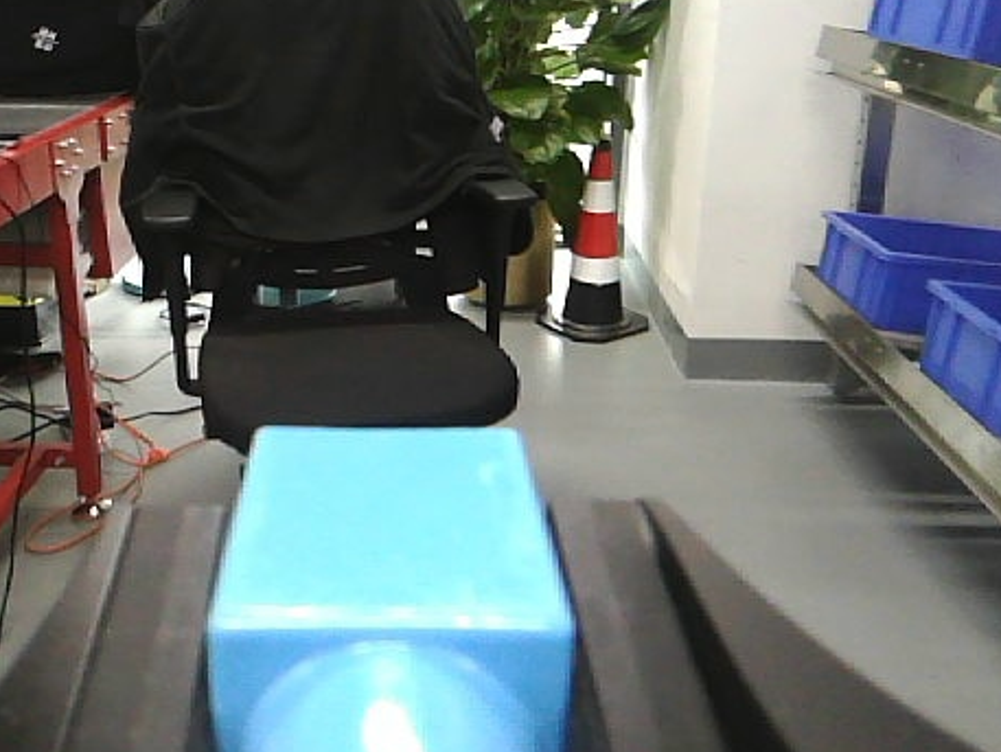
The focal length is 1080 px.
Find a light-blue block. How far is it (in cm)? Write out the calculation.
Location: (386, 608)
Endpoints: (206, 637), (577, 637)
Size in pixels = 577 - 206 = 371 px
True size: about 2.9 cm
Distance from the camera = focal length * true size / size in pixels = 1080 * 2.9 / 371 = 8.4 cm
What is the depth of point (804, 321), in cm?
275.5
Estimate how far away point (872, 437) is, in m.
2.549
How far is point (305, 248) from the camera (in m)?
1.856
